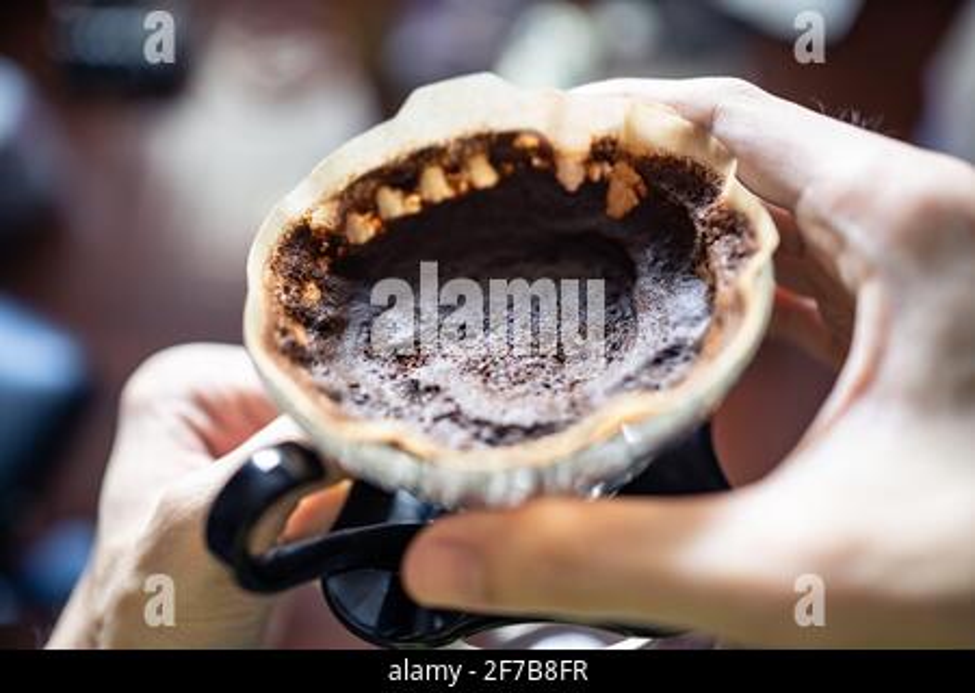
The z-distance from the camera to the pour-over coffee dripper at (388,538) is 38.6 centimetres.
